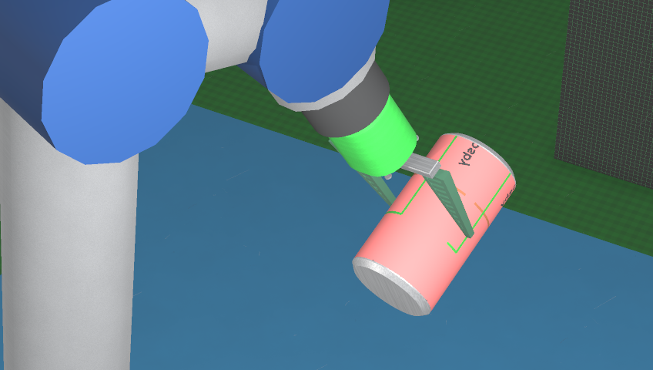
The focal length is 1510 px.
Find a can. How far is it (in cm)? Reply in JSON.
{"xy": [427, 230], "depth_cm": 104.7}
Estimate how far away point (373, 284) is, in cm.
107.3
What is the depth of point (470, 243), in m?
1.06
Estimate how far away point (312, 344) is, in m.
1.49
